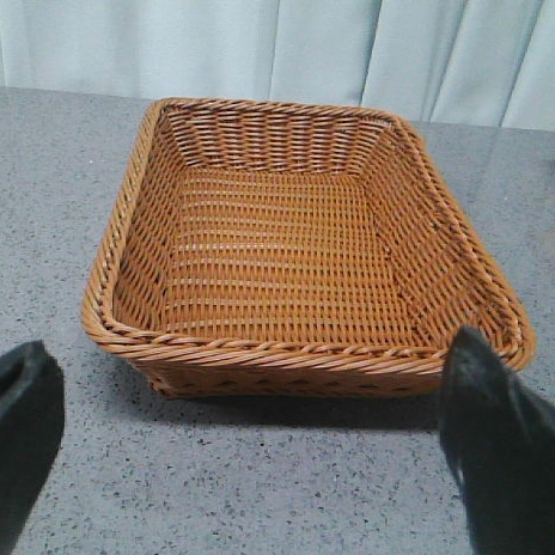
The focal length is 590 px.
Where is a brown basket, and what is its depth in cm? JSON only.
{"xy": [291, 250], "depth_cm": 46.0}
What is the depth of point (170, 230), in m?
0.46
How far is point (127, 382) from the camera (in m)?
0.35
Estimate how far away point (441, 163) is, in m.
0.65
